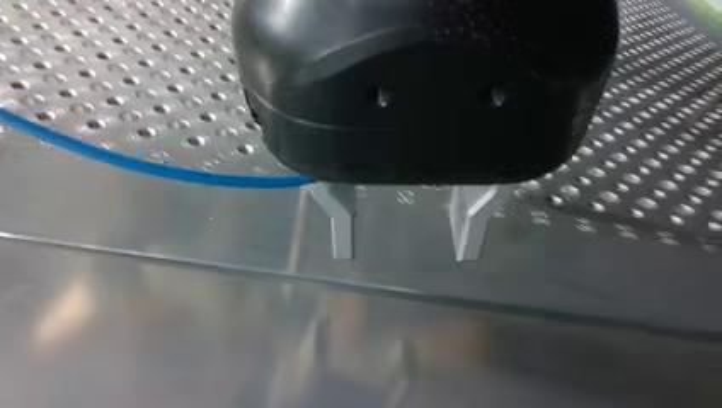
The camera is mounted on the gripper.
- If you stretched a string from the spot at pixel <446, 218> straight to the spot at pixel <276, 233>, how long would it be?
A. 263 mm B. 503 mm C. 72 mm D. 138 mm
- C.
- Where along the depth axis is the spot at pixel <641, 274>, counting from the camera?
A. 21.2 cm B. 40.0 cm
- A.
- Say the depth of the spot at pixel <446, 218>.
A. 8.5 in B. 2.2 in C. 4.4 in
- A.
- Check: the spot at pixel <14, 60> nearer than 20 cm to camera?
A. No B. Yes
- A.
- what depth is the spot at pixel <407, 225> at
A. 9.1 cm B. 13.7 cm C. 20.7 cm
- C.
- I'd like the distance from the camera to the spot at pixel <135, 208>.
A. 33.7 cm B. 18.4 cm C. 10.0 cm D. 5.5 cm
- B.
